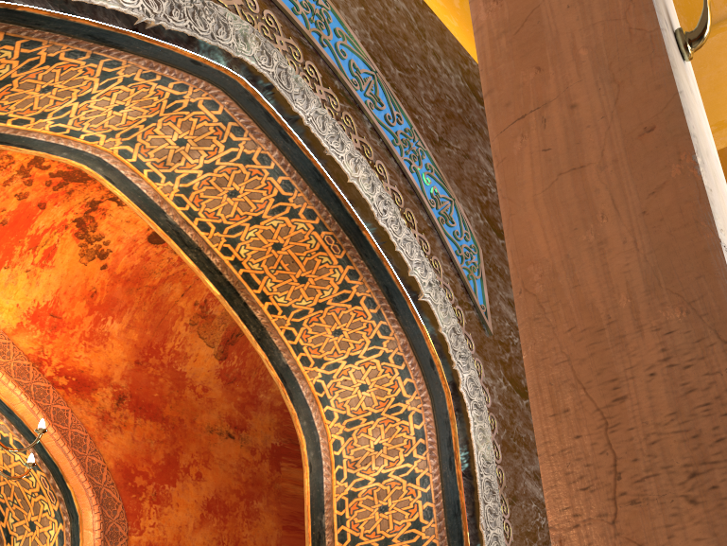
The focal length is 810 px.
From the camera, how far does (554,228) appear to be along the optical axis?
0.96 metres

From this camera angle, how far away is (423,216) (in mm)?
5289

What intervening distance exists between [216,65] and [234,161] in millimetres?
639

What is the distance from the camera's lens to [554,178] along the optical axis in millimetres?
987

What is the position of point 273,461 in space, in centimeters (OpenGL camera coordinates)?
(-84, -187, -818)

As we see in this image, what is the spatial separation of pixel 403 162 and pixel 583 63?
4.25 meters

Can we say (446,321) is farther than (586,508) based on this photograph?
Yes

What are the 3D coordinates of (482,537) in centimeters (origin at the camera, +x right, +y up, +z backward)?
(70, -151, -449)

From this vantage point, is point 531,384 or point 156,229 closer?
point 531,384

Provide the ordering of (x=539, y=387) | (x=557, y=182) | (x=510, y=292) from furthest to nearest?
1. (x=510, y=292)
2. (x=557, y=182)
3. (x=539, y=387)

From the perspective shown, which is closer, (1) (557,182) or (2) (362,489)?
(1) (557,182)

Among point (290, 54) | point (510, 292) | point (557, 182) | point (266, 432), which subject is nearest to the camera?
point (557, 182)

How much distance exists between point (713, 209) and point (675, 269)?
0.08 metres

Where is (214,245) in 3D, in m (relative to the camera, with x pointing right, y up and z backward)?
(-0.85, 0.15, -4.97)

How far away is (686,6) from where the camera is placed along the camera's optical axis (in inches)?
271

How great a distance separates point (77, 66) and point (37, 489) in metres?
3.97

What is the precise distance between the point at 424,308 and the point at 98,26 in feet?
7.52

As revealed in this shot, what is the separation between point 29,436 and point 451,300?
3.36 metres

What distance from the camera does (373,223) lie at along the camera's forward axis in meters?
4.71

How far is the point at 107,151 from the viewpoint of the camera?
4601mm

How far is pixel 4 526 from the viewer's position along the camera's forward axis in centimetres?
683

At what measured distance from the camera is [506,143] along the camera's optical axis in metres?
1.06

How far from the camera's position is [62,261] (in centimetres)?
661
